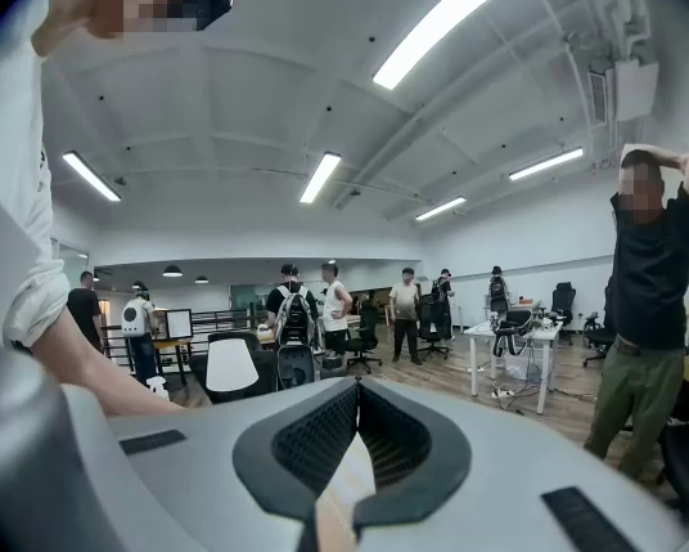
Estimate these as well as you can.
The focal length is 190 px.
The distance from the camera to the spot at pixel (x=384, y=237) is 5150 millimetres.
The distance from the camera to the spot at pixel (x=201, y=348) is 3767 millimetres.
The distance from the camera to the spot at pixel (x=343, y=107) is 2158 millimetres.
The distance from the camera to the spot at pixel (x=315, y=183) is 2560 millimetres.
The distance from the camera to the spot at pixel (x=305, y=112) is 2230 millimetres.
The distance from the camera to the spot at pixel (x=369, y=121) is 2380 millimetres.
